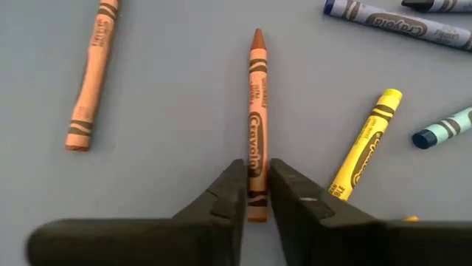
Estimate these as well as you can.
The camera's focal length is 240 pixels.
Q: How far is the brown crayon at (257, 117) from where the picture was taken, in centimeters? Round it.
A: 11 cm.
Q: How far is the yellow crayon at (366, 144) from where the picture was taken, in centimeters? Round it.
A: 11 cm.
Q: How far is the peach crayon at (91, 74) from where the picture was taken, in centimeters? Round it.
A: 11 cm.
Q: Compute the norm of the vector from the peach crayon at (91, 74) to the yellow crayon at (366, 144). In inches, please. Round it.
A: 5 in.
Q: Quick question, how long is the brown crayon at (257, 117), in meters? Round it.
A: 0.09 m.
